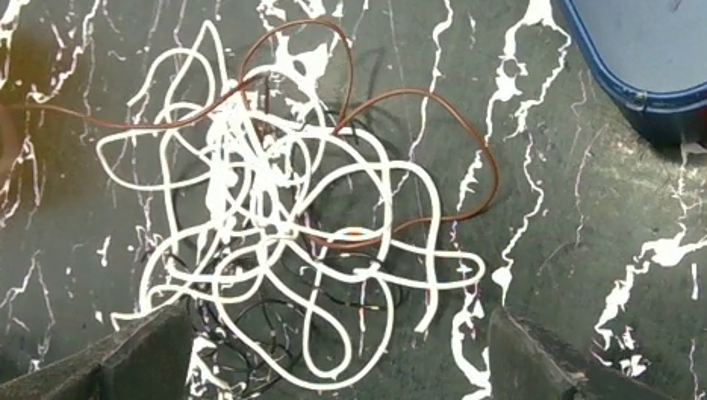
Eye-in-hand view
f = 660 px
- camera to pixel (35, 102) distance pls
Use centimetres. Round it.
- 38 cm
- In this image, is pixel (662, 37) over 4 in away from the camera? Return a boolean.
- true
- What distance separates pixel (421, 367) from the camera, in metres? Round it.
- 0.25 m
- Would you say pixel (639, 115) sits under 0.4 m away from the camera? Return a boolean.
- true
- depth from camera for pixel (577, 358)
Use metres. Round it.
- 0.11 m
